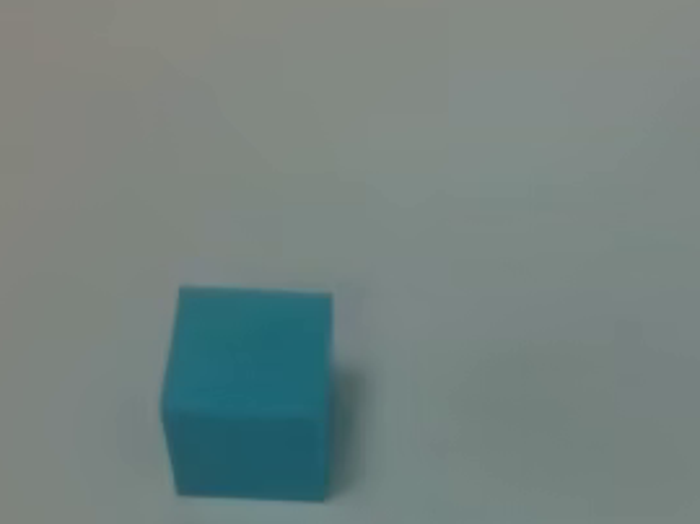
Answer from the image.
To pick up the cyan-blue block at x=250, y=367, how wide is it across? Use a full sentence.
In reality, the cyan-blue block at x=250, y=367 is 4.2 centimetres wide.
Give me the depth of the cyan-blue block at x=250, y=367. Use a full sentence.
The camera is separated from the cyan-blue block at x=250, y=367 by 39.6 centimetres.
